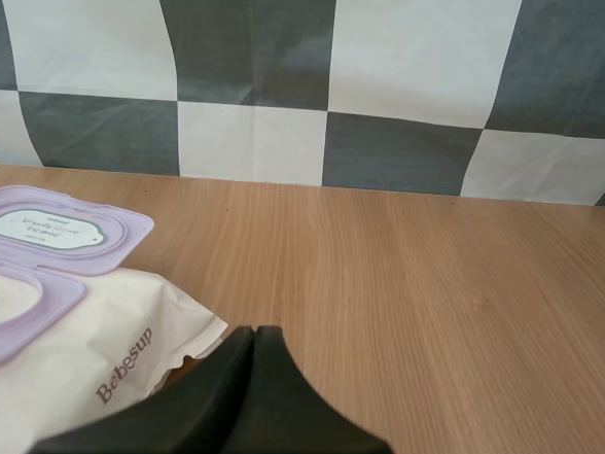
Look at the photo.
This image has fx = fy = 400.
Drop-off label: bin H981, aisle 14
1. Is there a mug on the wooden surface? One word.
No
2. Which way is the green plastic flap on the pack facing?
The flap is purple, not green.
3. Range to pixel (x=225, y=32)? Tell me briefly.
Somewhere near 36.3 cm.
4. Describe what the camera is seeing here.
An open Bebesup pack with a light purple flip-top lid sits at the left of a wood-grain surface, with a checkered backdrop behind and a dark gripper at the bottom.
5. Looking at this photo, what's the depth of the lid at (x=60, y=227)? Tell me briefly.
About 24.6 cm.
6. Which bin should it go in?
Bin H981
